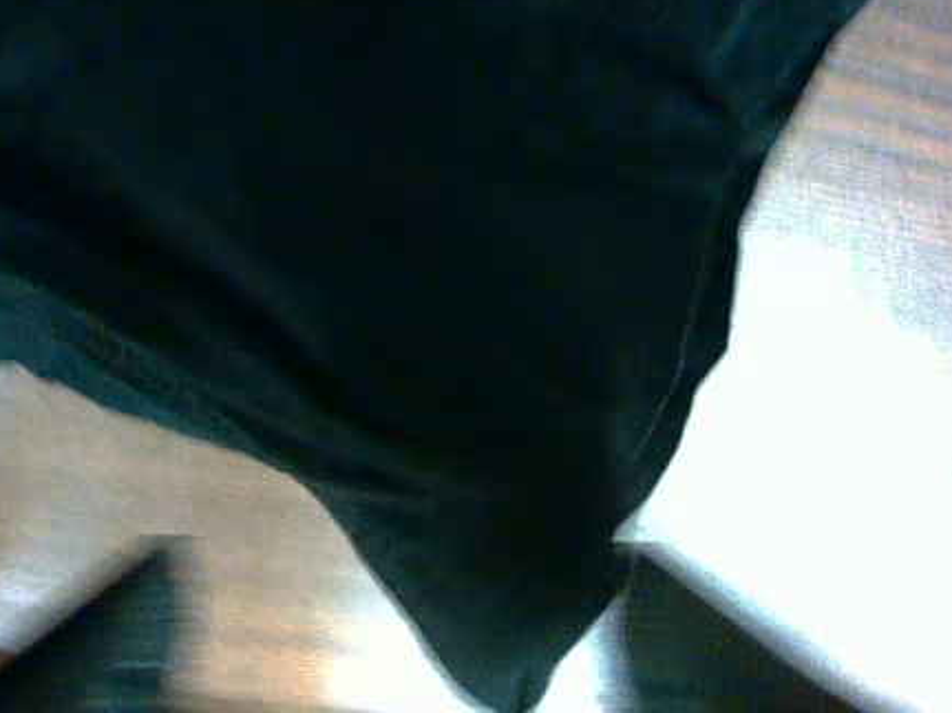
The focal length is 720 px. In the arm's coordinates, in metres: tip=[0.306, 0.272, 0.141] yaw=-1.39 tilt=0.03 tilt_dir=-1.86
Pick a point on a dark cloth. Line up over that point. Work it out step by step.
Dark cloth: at (312, 179)
Going straight down, the gripper lands at: (388, 229)
Gap right in the picture ≈ -0.023 m
Gap up in the picture ≈ 0.015 m
Picture right, in the arm's axes = (cos(yaw), sin(yaw)) = (cos(-1.39), sin(-1.39)) = (0.180, -0.984)
Picture up, in the arm's axes = (-sin(yaw), cos(yaw)) = (0.984, 0.180)
Move = gap right × picture right + gap up × picture up = -0.023 × (0.180, -0.984) + 0.015 × (0.984, 0.180) = (0.011, 0.025) m
New position = tip + move = (0.306, 0.272) + (0.011, 0.025) = (0.317, 0.297) m
Length of the move = √(0.011² + 0.025²) = 0.027 m
Already lined up (within 0.02 m)? 0.027 ≥ 0.02, so no
